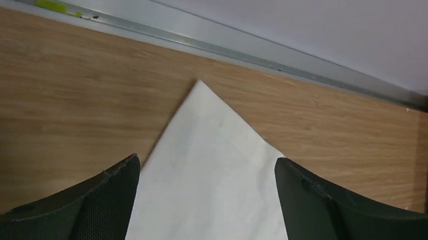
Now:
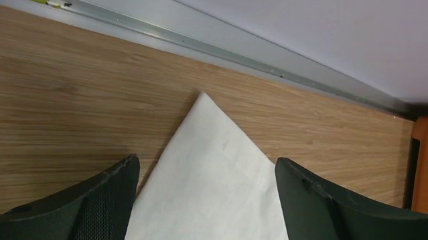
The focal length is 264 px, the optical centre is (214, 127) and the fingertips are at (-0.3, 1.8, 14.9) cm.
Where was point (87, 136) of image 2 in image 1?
[107, 111]
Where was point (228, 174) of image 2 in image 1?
[225, 150]
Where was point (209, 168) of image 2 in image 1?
[207, 143]
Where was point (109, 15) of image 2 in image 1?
[126, 24]
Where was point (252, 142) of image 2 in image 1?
[247, 123]
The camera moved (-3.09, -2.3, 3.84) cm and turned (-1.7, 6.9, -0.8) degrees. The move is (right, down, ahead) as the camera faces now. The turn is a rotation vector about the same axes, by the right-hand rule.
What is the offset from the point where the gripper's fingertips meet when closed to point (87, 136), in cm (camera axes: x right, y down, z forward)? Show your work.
Same point in image 1: (107, 111)
Lens distortion: small
With the camera's turn undone = (107, 111) rotated by (1.7, -6.9, 0.8) degrees = (68, 100)
Disparity in y = 100 - 136 = -36 px
Pixels from centre = 100 - 127 = -27 px
Depth = (focal length * move down - pixels from centre * move ahead) / disparity = (264 * (-2.3) - (-27) * 3.84) / (-36) = (-607.2 - (-103.68)) / (-36) = -503.52 / (-36) = 14.0 cm
Right of the camera = (x - centre x) * depth / focal length = (87 - 214) * 14.0 / 264 = -6.7 cm
Down from the camera = (y - centre y) * depth / focal length = (136 - 127) * 14.0 / 264 = 0.5 cm
From the fingertips = (right, down, depth) - fingertips = (-6.7, 0.5, 14.0) - (-0.3, 1.8, 14.9) = (-6.4, -1.3, -0.9) cm
Between the fingers? no
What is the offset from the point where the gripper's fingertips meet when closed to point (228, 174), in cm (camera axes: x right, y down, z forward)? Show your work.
Same point in image 1: (225, 150)
Lens distortion: small
With the camera's turn undone = (225, 150) rotated by (1.7, -6.9, 0.8) degrees = (193, 142)
Disparity in x = 193 - 228 = -35 px
Pixels from centre = 193 - 214 = -21 px
Depth = (focal length * move right - pixels from centre * move ahead) / disparity = (264 * (-3.09) - (-21) * 3.84) / (-35) = (-815.76 - (-80.64)) / (-35) = -735.12 / (-35) = 21.0 cm
Right of the camera = (x - centre x) * depth / focal length = (228 - 214) * 21.0 / 264 = 1.1 cm
Down from the camera = (y - centre y) * depth / focal length = (174 - 127) * 21.0 / 264 = 3.7 cm
From the fingertips = (right, down, depth) - fingertips = (1.1, 3.7, 21.0) - (-0.3, 1.8, 14.9) = (1.4, 1.9, 6.1) cm
Between the fingers? no
